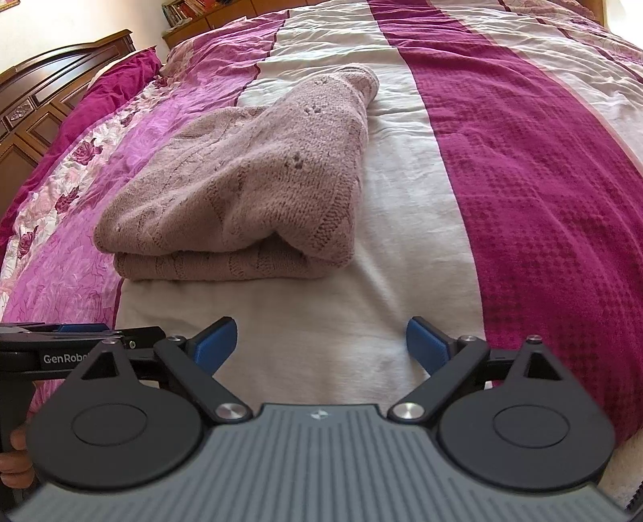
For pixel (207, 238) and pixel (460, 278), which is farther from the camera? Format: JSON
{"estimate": "pixel (207, 238)"}
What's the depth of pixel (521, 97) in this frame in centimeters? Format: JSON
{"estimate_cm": 23.2}
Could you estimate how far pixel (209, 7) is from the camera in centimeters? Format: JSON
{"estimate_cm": 171.3}
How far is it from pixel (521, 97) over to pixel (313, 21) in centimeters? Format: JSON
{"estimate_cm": 75.5}
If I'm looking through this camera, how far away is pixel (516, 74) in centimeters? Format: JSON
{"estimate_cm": 25.8}
